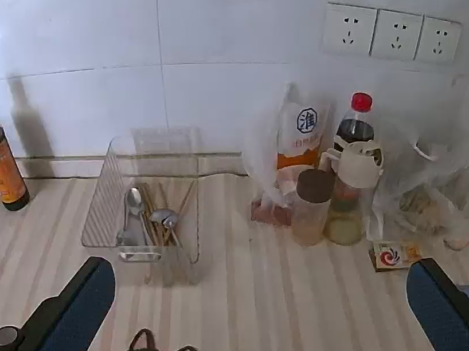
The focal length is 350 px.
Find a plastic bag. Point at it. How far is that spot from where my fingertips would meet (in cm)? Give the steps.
Where the fingertips would meet: pixel (261, 260), depth ≈ 12.9 cm
Plastic bag: pixel (283, 135), depth ≈ 56.0 cm
Forward = object depth − fingertip depth = 56.0 − 12.9 = 43.1 cm
Right of the fingertips ≈ 3.8 cm
Down from the fingertips ≈ -7.9 cm
Distance = √(forward² + right² + down²) = √(43.1² + 3.8² + (-7.9)²) = 44.0 cm
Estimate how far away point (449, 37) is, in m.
0.537
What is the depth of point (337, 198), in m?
0.526
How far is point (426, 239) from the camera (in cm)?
55.7
